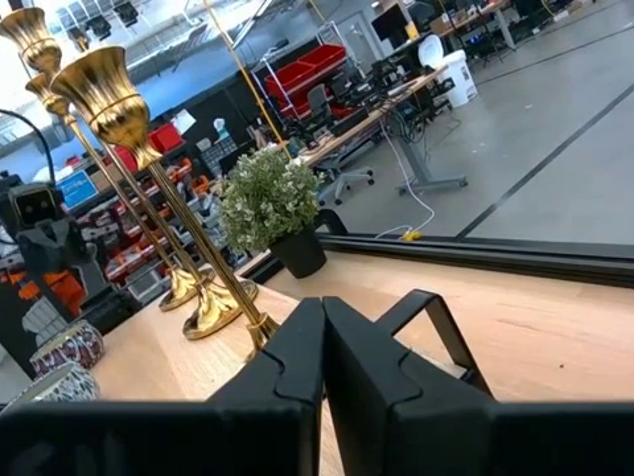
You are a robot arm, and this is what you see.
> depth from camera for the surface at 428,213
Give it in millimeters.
3044 mm
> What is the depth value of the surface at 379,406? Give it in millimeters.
63 mm
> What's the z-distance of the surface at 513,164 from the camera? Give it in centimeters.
303.6 cm
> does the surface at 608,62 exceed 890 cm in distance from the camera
no
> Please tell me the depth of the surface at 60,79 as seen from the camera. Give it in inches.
6.0 in
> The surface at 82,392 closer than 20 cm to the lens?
no
